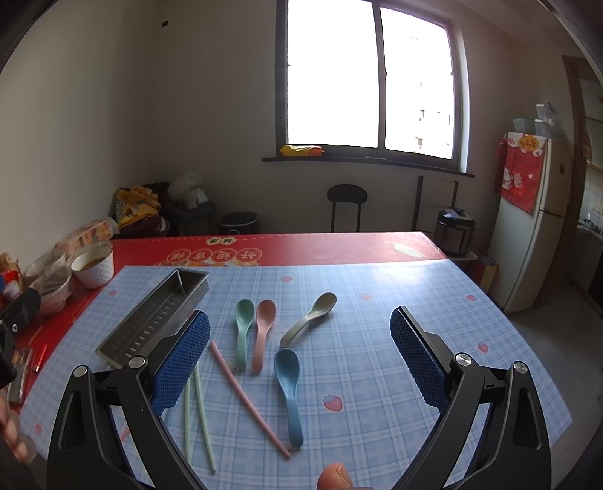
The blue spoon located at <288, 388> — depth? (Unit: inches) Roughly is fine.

Maybe 11 inches.

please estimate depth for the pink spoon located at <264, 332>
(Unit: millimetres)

Looks like 359 millimetres.

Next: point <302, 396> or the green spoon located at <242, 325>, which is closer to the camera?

Going with point <302, 396>.

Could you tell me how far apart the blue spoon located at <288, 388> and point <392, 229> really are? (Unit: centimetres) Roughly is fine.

About 146 centimetres, straight-line.

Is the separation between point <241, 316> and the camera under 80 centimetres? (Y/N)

Y

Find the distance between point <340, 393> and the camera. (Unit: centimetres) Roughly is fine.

Its depth is about 27 centimetres.

